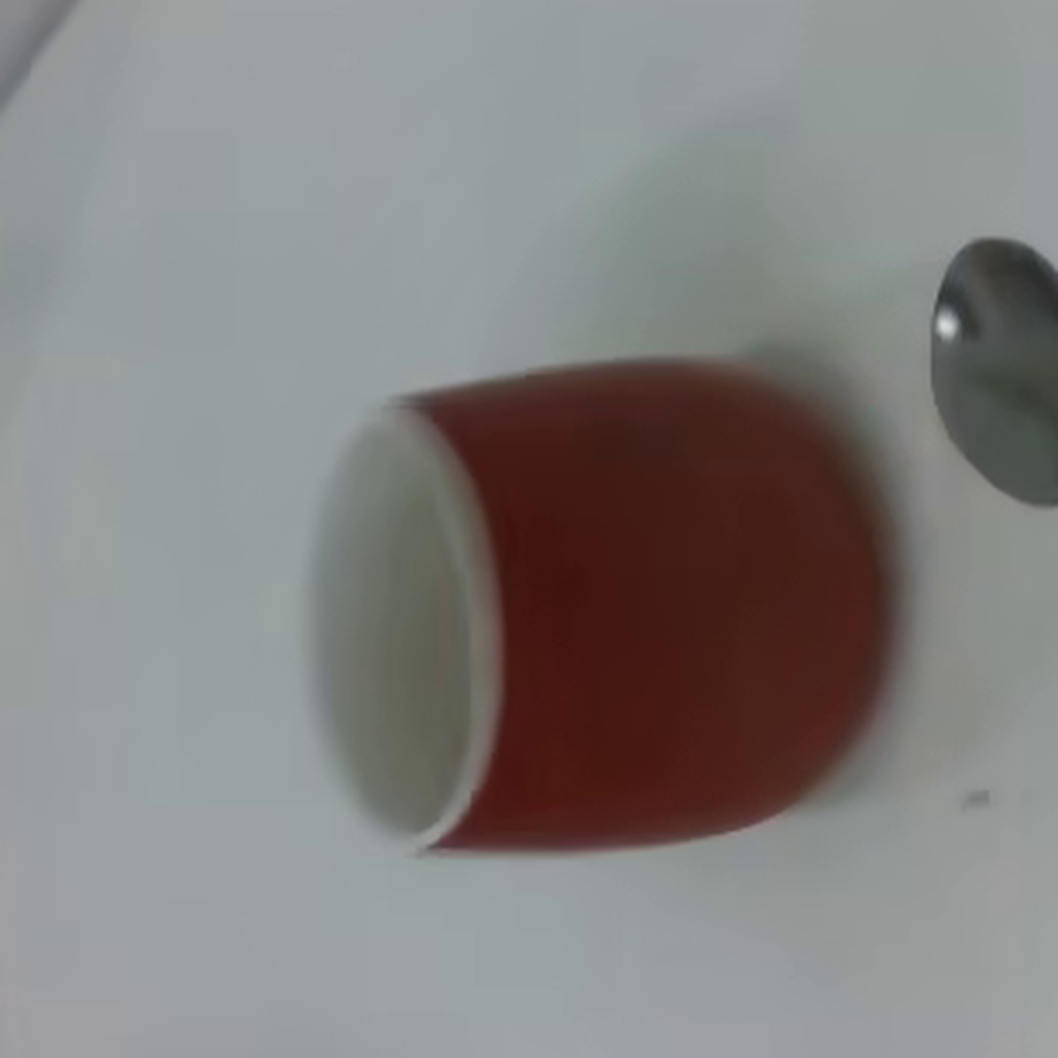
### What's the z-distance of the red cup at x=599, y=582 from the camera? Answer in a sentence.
The camera is separated from the red cup at x=599, y=582 by 0.349 m.

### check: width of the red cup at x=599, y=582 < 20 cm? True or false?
True

